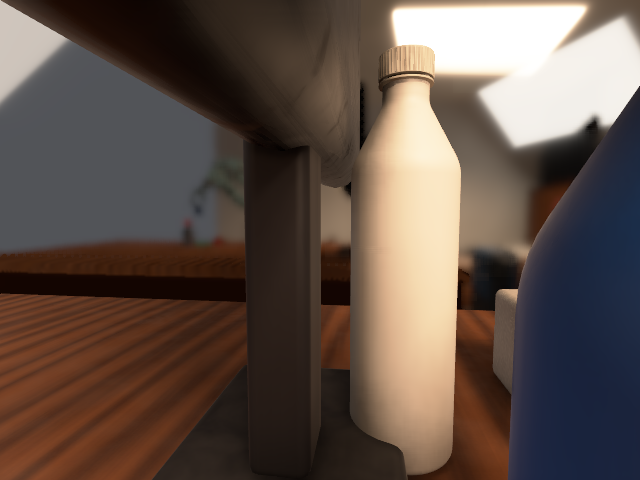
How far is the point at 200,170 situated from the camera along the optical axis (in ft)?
3.086

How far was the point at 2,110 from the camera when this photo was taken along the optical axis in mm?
1006

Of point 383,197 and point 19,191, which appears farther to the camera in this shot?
point 19,191

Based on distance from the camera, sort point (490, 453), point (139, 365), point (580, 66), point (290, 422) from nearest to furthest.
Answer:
point (290, 422) → point (490, 453) → point (139, 365) → point (580, 66)

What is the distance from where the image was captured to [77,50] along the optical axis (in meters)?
0.960

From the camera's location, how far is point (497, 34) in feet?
2.676

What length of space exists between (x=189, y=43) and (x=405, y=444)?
26.3cm

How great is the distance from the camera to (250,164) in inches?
7.89

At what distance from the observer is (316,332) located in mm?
234

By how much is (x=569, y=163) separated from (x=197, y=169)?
917 mm

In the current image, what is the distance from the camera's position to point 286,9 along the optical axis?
0.085m

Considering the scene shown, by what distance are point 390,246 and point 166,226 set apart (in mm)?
871

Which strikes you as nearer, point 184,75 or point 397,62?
point 184,75

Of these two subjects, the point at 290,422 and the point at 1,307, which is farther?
the point at 1,307

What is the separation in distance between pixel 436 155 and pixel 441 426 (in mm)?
188

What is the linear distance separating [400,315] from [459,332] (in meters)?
0.356

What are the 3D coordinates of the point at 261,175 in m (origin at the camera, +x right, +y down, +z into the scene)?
(-0.033, -0.037, 0.200)

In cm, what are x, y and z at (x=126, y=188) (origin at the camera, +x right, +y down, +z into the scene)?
(-53.6, -14.3, 97.4)

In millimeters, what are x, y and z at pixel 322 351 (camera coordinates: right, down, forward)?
(3, 148, 468)

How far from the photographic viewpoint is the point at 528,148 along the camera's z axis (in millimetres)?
827

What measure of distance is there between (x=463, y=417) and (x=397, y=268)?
18.3 cm

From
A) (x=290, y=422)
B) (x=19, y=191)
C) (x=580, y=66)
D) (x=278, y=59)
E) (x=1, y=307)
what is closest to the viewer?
(x=278, y=59)

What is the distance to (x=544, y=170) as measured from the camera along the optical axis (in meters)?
0.826
